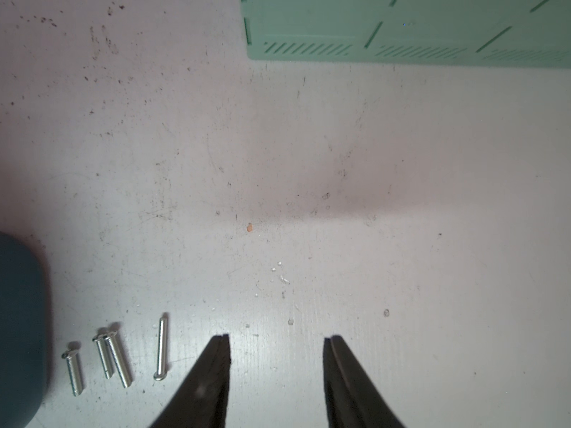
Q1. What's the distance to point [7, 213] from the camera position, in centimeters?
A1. 17.6

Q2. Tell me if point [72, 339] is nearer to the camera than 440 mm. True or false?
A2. True

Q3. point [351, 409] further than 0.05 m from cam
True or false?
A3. True

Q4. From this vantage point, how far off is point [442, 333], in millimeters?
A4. 201

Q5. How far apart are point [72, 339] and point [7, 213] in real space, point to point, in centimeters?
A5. 10.1

